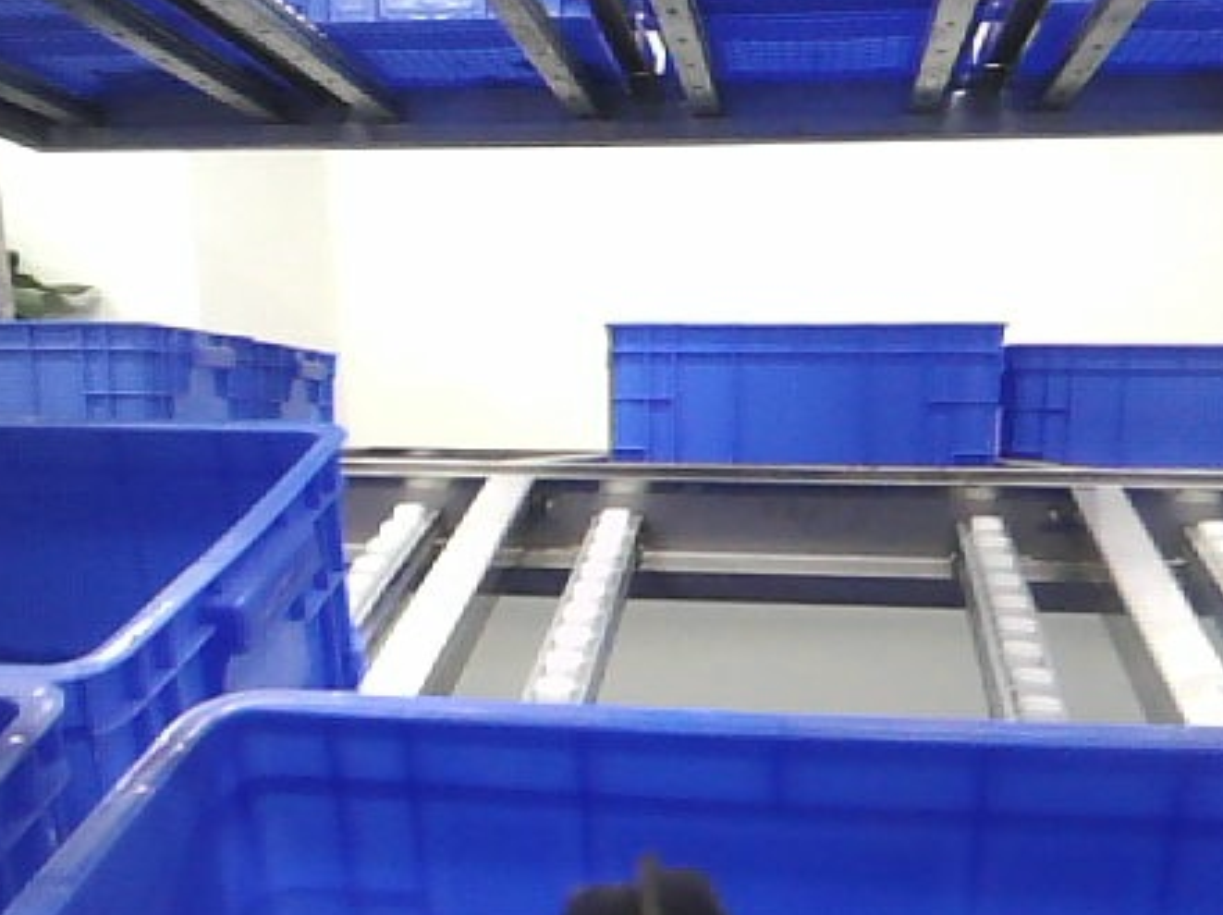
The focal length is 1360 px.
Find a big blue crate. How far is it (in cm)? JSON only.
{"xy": [697, 392], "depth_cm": 151.9}
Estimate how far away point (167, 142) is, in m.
2.189
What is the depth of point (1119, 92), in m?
1.984
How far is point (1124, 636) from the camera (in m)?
0.929
